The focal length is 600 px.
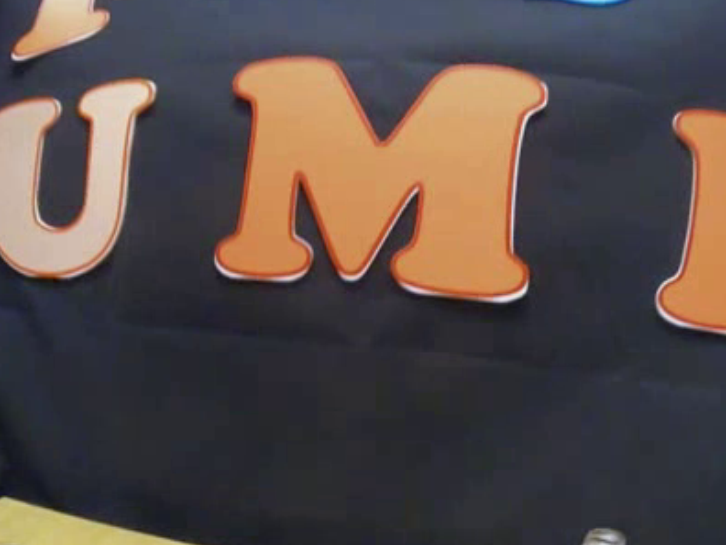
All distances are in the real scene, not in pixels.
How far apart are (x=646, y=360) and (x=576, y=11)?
495mm

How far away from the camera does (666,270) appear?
610 mm

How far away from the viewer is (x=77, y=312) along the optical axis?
2.394 feet

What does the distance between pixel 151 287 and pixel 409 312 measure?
327mm

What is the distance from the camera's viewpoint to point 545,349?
2.065 ft

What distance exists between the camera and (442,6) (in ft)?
2.174

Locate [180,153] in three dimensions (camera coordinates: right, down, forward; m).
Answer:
(-0.227, -0.181, 0.708)

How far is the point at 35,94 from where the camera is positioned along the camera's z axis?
0.740m

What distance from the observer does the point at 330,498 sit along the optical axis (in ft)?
2.186

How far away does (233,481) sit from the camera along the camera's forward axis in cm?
68.9

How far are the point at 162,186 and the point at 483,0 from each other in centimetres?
47.6

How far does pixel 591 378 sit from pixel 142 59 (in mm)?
736

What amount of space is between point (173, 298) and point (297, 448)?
10.40 inches

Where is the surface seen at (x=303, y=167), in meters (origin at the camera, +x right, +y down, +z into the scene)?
(-0.069, -0.142, 0.678)

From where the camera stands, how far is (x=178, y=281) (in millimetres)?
705

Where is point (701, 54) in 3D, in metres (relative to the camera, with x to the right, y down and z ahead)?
(0.410, -0.345, 0.609)

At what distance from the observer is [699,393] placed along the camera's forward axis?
0.599m

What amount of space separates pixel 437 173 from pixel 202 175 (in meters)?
0.282
